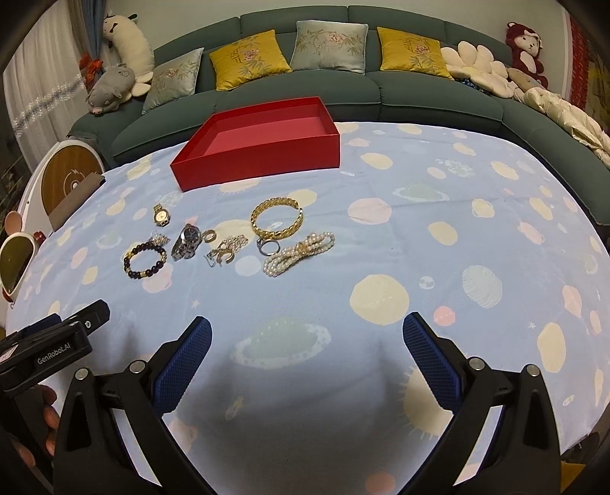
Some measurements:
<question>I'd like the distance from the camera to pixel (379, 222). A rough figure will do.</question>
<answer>Around 23 cm</answer>
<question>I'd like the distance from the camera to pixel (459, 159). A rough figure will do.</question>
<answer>Around 31 cm</answer>
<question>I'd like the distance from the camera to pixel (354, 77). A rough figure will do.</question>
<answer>Around 84 cm</answer>
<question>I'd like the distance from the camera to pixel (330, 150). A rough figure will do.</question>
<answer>Around 29 cm</answer>
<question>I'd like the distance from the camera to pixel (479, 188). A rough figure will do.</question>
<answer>Around 26 cm</answer>
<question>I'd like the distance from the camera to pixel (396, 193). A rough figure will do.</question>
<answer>Around 26 cm</answer>
